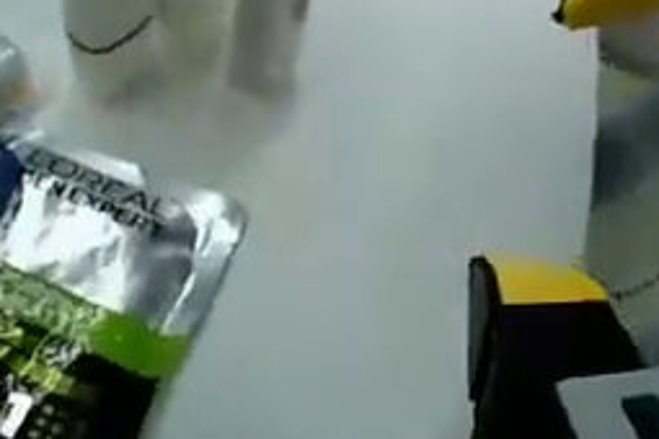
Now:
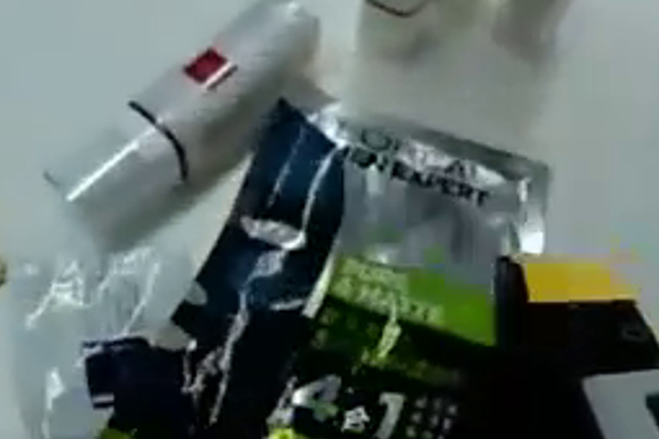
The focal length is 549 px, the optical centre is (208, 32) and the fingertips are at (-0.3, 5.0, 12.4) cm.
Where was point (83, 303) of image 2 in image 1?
out of view
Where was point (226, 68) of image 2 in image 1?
out of view
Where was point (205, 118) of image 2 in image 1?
out of view
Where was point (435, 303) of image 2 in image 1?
[83, 319]
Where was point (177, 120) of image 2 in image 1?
out of view
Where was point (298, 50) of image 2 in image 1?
[4, 83]
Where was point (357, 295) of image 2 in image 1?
[11, 304]
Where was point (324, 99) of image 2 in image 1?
[28, 128]
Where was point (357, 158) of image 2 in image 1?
[40, 182]
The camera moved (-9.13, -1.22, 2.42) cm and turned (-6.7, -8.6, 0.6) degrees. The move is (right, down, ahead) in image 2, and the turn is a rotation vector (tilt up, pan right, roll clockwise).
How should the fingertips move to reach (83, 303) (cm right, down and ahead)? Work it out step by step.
In image 1: out of view, so can't triangulate
Estimated depth ≈ 16.4 cm
Right of the camera ≈ -4.2 cm
Down from the camera ≈ 9.0 cm
From the fingertips = (right, down, depth) - fingertips = (-4.2, 9.0, 16.4) - (-0.3, 5.0, 12.4) = (-3.9, 4.0, 4.0) cm
Would the fingertips close on that exact spot? no
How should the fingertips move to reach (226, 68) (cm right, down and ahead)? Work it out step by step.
In image 1: out of view, so can't triangulate
Estimated depth ≈ 19.9 cm
Right of the camera = (x - centre x) * depth / focal length = (226 - 208) * 19.9 / 549 = 0.7 cm
Down from the camera = (y - centre y) * depth / focal length = (68 - 32) * 19.9 / 549 = 1.3 cm
From the fingertips = (right, down, depth) - fingertips = (0.7, 1.3, 19.9) - (-0.3, 5.0, 12.4) = (1.0, -3.7, 7.5) cm
Would the fingertips close on that exact spot? no
